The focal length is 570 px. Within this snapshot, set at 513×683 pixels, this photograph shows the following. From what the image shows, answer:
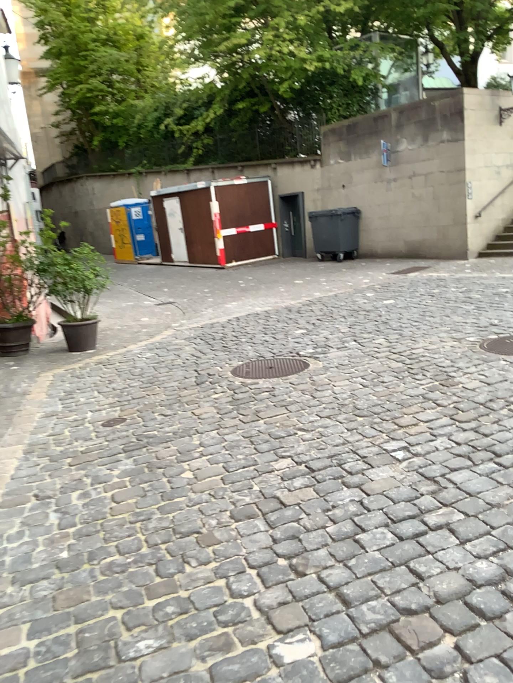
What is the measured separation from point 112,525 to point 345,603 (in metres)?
1.21

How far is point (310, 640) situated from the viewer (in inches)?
74.4

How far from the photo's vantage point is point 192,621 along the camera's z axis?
2.04 meters

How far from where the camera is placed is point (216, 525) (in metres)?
2.63

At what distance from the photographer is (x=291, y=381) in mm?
4680

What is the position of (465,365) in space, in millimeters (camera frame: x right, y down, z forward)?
(1664, 209, 4551)

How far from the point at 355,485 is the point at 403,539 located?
1.65 ft

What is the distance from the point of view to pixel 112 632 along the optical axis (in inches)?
79.6

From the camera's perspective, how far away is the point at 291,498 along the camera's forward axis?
2795 mm

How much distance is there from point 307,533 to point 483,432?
140 cm

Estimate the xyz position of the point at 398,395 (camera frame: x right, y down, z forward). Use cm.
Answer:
(101, 40, 408)

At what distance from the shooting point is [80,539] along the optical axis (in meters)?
2.62

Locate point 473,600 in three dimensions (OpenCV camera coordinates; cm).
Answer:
(75, 91, 199)

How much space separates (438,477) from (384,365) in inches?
79.5

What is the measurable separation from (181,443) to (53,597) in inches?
58.0

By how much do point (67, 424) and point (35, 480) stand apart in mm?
930

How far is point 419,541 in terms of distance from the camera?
2.35 metres

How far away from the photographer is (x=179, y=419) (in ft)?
13.4
